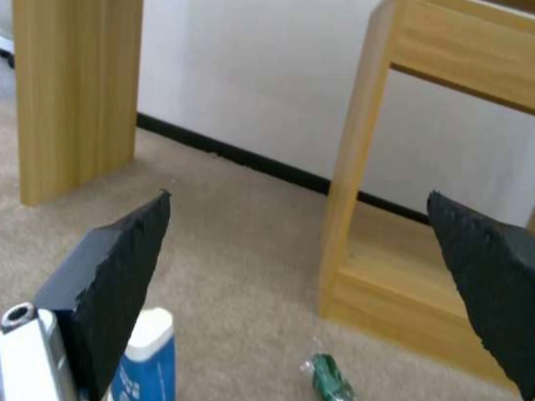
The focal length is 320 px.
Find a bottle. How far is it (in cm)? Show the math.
Pixel: (330, 383)
Opposite edges: (318, 394), (345, 379)
Apparent size = sqrt((345 - 318)^2 + (394 - 379)^2) = 31 px
True size: about 4.9 cm
Distance from the camera = focal length * true size / apparent size = 320 * 4.9 / 31 = 50.6 cm
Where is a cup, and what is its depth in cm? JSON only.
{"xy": [143, 368], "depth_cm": 35.6}
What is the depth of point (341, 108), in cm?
118.0
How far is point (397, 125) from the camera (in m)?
1.153
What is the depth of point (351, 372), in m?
0.574
